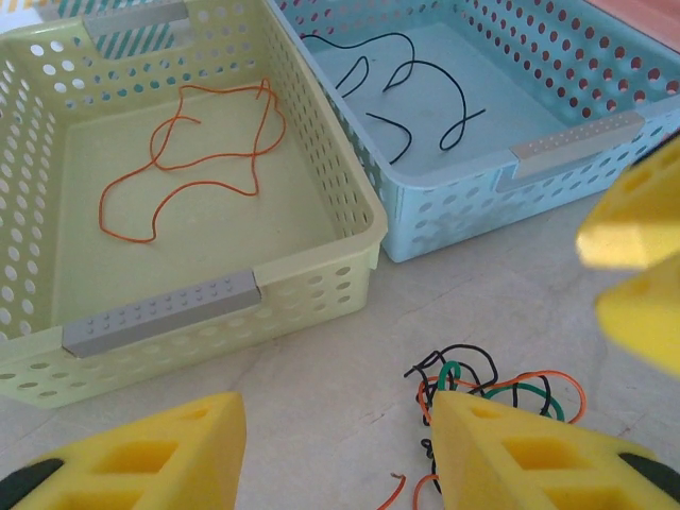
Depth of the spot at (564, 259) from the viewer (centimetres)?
approx. 27.0cm
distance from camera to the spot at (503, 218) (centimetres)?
approx. 27.2cm
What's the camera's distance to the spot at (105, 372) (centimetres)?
approx. 21.1cm
